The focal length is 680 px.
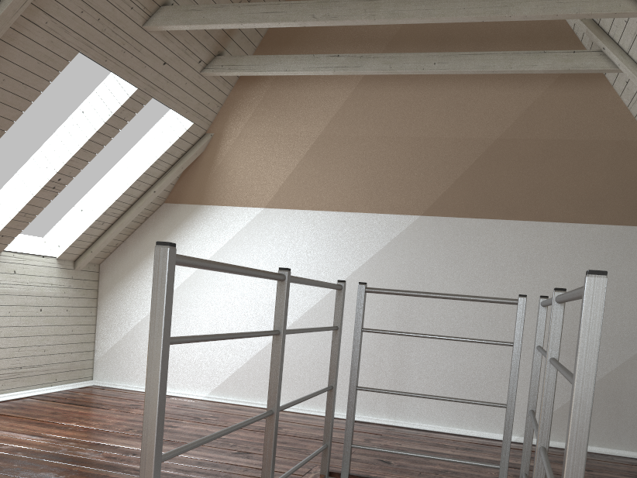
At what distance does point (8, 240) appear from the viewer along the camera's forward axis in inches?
149

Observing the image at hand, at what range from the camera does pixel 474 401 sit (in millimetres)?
2711

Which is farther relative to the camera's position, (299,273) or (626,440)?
(299,273)

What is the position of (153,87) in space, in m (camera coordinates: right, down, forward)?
(-0.84, -0.76, 3.62)

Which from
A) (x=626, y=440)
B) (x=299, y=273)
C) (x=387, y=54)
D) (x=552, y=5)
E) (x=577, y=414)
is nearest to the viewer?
(x=577, y=414)

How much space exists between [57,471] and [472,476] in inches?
69.7

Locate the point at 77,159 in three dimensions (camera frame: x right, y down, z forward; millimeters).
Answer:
(-1258, -409, 3642)

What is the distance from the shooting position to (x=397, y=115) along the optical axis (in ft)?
13.0

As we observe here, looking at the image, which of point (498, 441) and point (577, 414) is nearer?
point (577, 414)

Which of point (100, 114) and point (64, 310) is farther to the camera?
point (64, 310)

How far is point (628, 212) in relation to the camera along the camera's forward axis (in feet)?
12.7

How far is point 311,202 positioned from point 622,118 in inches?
70.8

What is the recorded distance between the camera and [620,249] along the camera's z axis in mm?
3908

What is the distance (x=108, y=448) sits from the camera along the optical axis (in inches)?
114

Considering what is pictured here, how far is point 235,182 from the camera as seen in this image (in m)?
4.45

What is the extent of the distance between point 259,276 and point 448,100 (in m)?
2.29

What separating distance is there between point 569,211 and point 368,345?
1395 millimetres

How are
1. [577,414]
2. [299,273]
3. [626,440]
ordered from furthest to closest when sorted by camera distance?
[299,273] → [626,440] → [577,414]

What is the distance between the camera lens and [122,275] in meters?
4.72

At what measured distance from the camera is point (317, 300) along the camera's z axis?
14.2 feet

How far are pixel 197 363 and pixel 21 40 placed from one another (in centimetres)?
236

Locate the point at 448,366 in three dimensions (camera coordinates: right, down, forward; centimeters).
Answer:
(79, 77, 408)

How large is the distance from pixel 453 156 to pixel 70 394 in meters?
2.75
